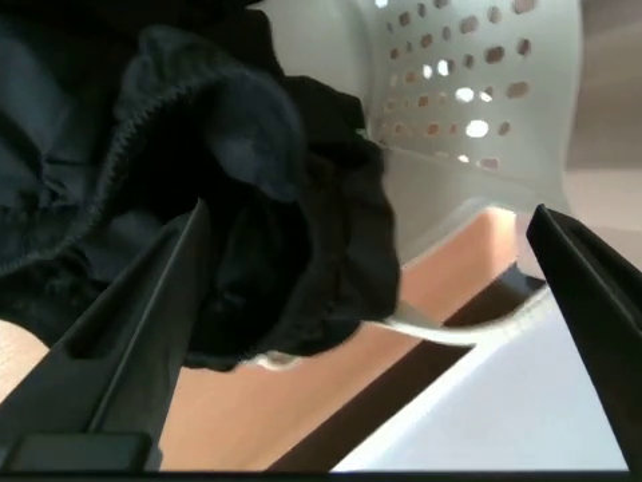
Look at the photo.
Determine whether the point at [22, 230] is positioned at a distance of less than 10 cm from the camera.
No
Determine whether the point at [380, 268] is positioned at a distance of less than 39 cm from the camera.
Yes
Determine whether the point at [314, 240] is positioned at a distance of less than 10 cm from the camera.
No
Determine whether the point at [23, 30] is positioned at a distance of less than 11 cm from the camera.
No
